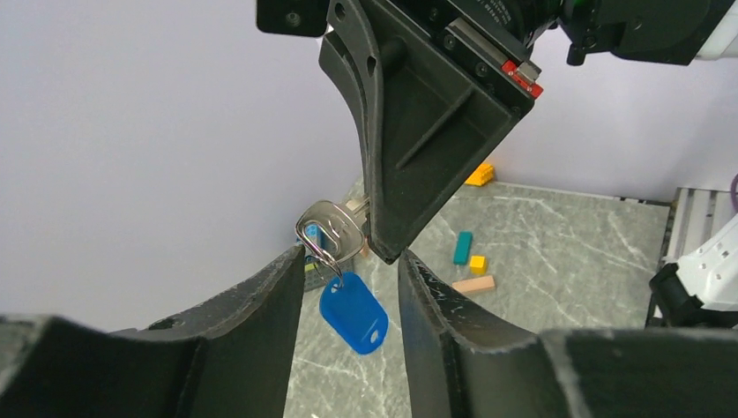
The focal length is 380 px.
So how far away from us is the surface at (234, 326) in this picture?
[A] 4.9 centimeters
[B] 7.3 centimeters
B

Which is closest to the camera between the surface at (289, 23) and the surface at (677, 242)?
[A] the surface at (289, 23)
[B] the surface at (677, 242)
A

Depth to the surface at (607, 272), please.
[A] 64.5 centimeters
[B] 41.8 centimeters
[C] 27.1 centimeters
A

Range to the surface at (172, 182)?
[A] 23.4 centimeters
[B] 117.0 centimeters
[C] 40.1 centimeters
[D] 68.5 centimeters
D

